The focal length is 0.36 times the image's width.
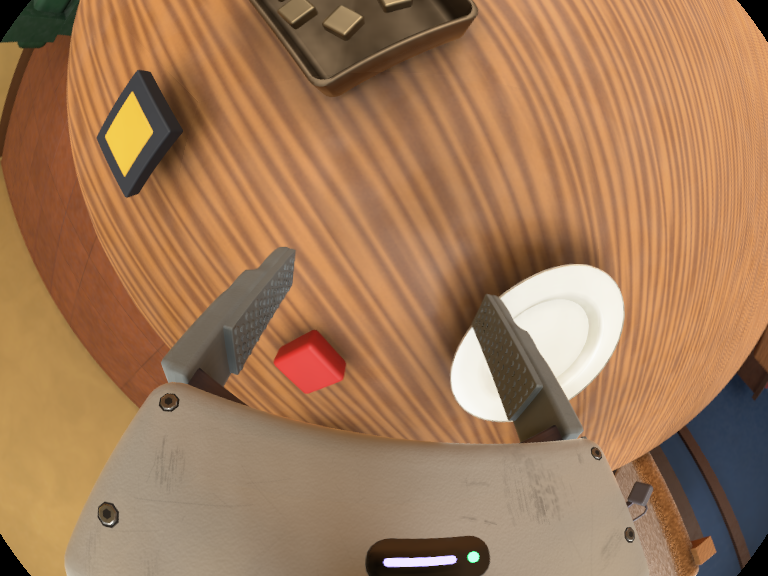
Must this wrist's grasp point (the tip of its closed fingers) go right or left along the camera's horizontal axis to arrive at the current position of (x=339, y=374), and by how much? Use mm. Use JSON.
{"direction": "left", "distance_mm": 42}

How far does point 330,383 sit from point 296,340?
0.050 meters

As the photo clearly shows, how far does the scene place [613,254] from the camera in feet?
0.651

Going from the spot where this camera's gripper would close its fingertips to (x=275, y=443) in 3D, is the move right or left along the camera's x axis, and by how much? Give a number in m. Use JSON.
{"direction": "left", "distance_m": 0.021}

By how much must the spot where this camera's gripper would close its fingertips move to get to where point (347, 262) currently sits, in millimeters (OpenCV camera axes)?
(-31, -20, 63)

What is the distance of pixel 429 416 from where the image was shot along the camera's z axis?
297 millimetres

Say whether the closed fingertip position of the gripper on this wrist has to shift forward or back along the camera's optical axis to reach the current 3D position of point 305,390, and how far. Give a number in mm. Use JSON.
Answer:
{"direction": "forward", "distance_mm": 95}

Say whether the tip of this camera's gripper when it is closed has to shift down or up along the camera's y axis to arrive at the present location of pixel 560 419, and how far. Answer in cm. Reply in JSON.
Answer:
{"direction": "down", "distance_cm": 4.3}

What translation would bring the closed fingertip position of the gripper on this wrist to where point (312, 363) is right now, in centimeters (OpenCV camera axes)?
(-6.4, 6.4, 7.8)

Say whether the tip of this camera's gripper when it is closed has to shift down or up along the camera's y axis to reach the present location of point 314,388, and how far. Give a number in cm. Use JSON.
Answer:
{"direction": "down", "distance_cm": 9.3}

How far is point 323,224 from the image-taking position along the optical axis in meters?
0.195

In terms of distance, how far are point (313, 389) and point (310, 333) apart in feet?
0.185

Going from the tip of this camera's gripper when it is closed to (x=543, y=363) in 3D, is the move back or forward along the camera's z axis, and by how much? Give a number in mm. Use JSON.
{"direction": "back", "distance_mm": 49}

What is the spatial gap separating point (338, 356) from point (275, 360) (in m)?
0.058

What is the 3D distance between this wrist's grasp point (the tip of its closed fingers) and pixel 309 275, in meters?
0.093

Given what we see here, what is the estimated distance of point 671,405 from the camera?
35.8 cm

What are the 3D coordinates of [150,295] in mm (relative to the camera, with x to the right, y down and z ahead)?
(-258, 8, 227)

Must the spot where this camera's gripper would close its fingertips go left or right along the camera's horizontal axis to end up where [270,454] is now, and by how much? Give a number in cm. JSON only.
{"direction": "left", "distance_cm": 2.1}

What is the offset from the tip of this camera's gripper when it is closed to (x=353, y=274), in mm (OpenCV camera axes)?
(-27, -11, 67)

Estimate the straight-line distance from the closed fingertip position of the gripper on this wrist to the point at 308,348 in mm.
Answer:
108
